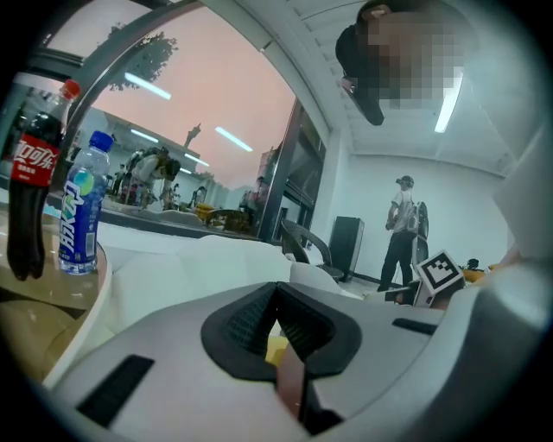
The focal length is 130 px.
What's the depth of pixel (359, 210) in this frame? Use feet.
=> roughly 8.5 feet
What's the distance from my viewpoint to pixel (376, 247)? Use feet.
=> roughly 7.5 feet
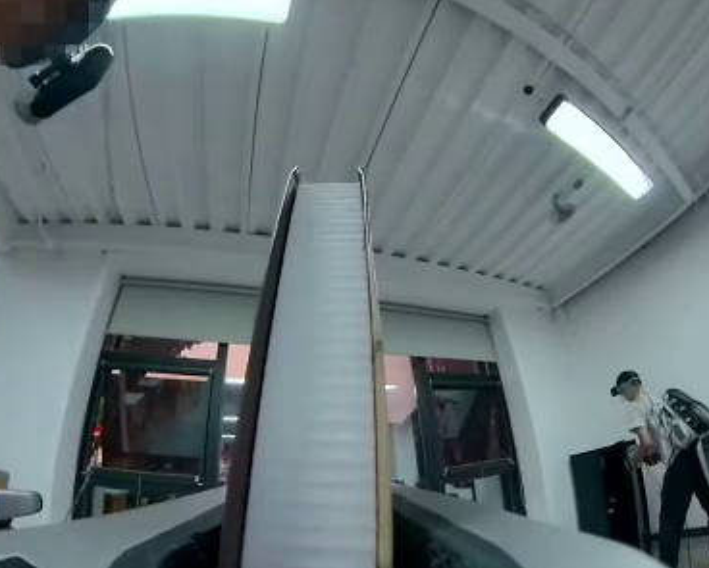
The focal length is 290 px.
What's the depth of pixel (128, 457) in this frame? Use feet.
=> roughly 4.7 feet
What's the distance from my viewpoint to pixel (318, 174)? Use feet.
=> roughly 6.6 feet
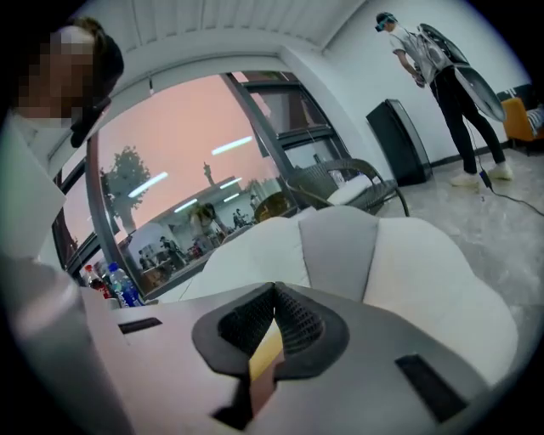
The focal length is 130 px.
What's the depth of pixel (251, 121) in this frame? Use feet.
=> roughly 3.6 feet
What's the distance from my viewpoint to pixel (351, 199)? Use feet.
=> roughly 2.0 feet
